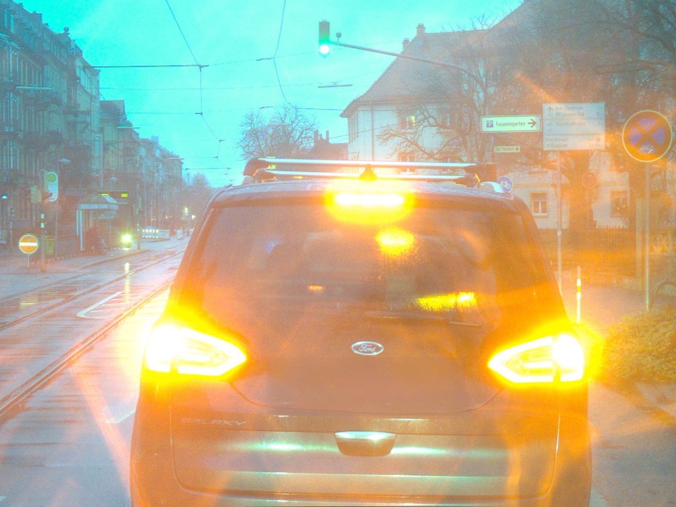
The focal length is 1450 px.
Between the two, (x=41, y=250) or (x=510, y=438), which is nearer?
(x=510, y=438)

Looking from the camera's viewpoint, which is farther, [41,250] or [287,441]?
[41,250]

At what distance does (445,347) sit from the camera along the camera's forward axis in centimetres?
519

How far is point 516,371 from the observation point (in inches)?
207

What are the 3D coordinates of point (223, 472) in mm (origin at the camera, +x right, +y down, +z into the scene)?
(-414, 785, 5234)

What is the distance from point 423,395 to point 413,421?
4.0 inches

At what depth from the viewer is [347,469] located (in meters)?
5.11

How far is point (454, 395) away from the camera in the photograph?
17.1 feet

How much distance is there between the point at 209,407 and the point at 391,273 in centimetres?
81

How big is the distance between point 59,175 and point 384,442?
145 feet

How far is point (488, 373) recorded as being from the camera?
16.8ft

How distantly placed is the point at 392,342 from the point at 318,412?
0.36 m

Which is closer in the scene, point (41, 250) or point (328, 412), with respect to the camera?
point (328, 412)

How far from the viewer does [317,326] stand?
204 inches

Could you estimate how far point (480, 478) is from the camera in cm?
515

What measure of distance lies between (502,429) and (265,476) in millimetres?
856

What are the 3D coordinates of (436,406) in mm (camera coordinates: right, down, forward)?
(348, 538, 5129)

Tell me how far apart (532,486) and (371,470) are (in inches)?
22.5

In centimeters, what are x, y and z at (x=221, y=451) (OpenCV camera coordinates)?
(-41, 70, 517)

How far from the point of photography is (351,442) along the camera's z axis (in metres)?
5.13

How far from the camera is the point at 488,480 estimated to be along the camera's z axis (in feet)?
16.8
